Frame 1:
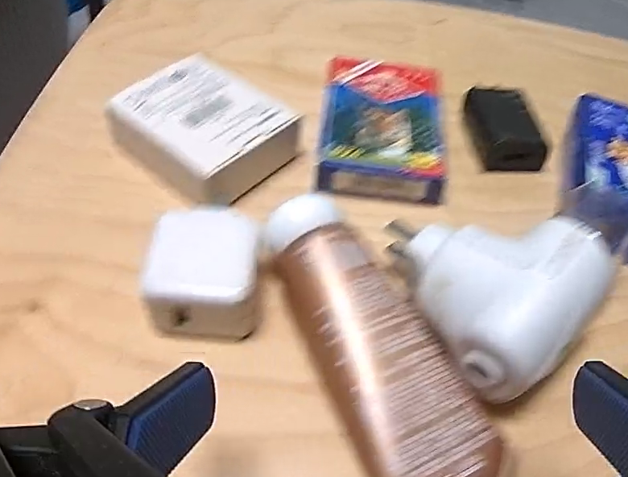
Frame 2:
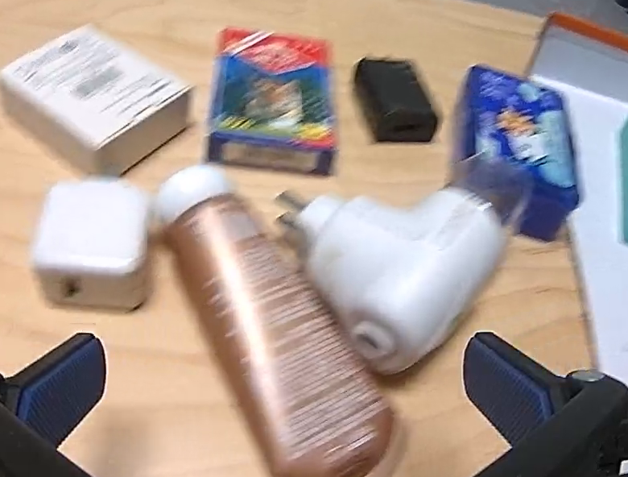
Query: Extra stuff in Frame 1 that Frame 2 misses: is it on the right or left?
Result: left
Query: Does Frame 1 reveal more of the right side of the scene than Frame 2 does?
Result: no
